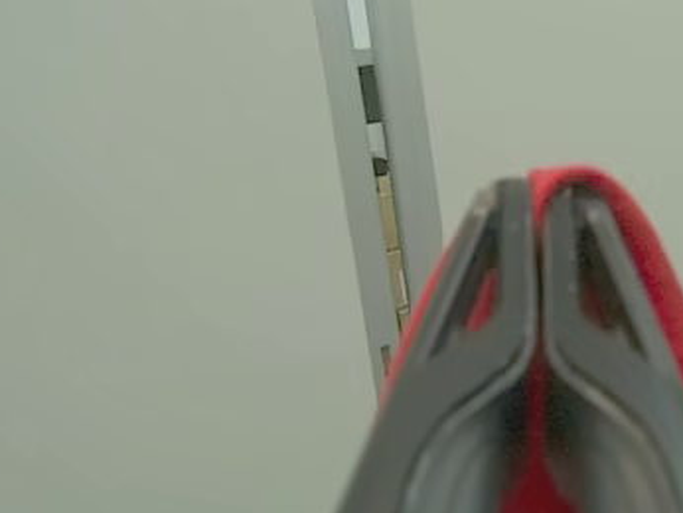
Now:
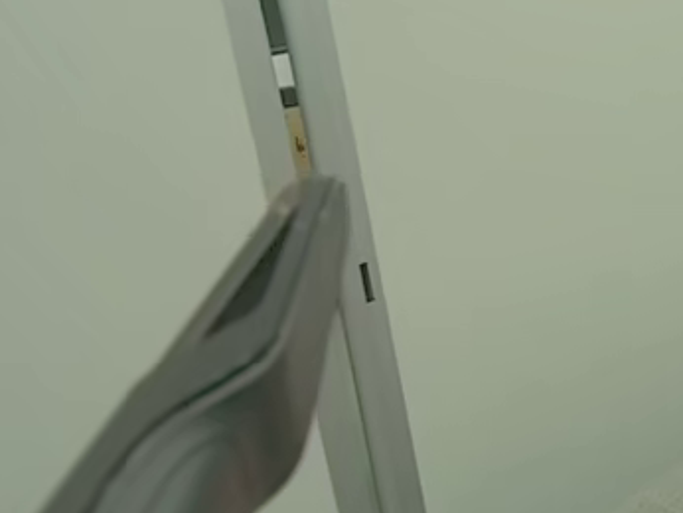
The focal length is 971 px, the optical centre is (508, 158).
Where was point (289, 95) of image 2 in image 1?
[381, 165]
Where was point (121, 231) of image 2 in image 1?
[216, 289]
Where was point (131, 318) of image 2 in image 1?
[220, 373]
